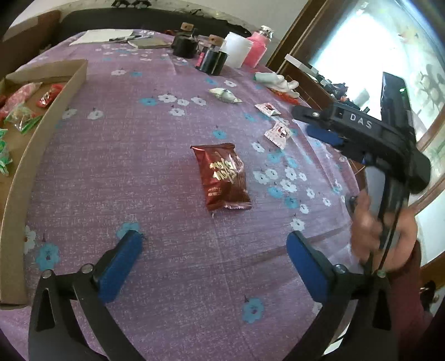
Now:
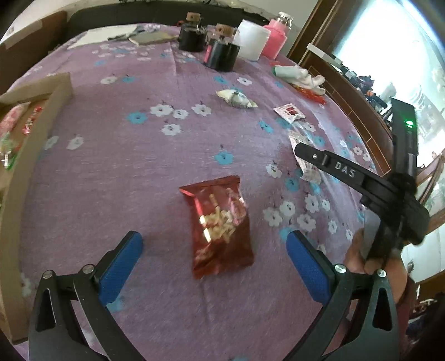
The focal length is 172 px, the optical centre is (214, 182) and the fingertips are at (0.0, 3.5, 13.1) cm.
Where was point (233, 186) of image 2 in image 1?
[230, 149]
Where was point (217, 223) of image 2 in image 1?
[223, 168]
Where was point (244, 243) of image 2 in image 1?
[243, 189]
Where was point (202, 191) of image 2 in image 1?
[208, 149]
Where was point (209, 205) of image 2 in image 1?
[216, 156]
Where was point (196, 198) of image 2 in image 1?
[205, 151]
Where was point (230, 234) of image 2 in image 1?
[233, 177]
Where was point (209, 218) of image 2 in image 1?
[217, 164]
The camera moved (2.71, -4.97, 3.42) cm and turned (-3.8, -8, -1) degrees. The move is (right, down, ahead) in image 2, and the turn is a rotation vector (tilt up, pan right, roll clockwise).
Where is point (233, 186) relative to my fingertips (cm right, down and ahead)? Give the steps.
Same point in image 1: (230, 149)
Lens distortion: small
With the camera's turn undone = (230, 149) rotated by (3.8, 8, 1) degrees = (256, 137)
Shift in y = 137 − 186 = -49 px
Pixels from centre = 137 − 182 = -45 px
Depth = (focal length × move down − pixels from centre × move ahead) / shift = (172 × (-4.97) − (-45) × 3.42) / (-49) = (-854.84 − (-153.9)) / (-49) = -700.94 / (-49) = 14.3 cm
Right of the camera = (x − centre x) × depth / focal length = (233 − 214) × 14.3 / 172 = 1.6 cm
Down from the camera = (y − centre y) × depth / focal length = (186 − 182) × 14.3 / 172 = 0.3 cm
Offset = (right, down, depth) − fingertips = (1.6, 0.3, 14.3) − (0.0, 3.5, 13.1) = (1.6, -3.2, 1.2) cm
If I closed now, would that point be between the fingertips? no
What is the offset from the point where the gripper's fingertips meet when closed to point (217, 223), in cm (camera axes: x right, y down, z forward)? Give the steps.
Same point in image 1: (223, 168)
Lens distortion: small
With the camera's turn undone = (223, 168) rotated by (3.8, 8, 1) degrees = (248, 156)
Shift in y = 156 − 223 = -67 px
Pixels from centre = 156 − 182 = -26 px
Depth = (focal length × move down − pixels from centre × move ahead) / shift = (172 × (-4.97) − (-26) × 3.42) / (-67) = (-854.84 − (-88.92)) / (-67) = -765.92 / (-67) = 11.4 cm
Right of the camera = (x − centre x) × depth / focal length = (217 − 214) × 11.4 / 172 = 0.2 cm
Down from the camera = (y − centre y) × depth / focal length = (223 − 182) × 11.4 / 172 = 2.7 cm
Offset = (right, down, depth) − fingertips = (0.2, 2.7, 11.4) − (0.0, 3.5, 13.1) = (0.2, -0.8, -1.7) cm
If I closed now, would that point be between the fingertips? maybe
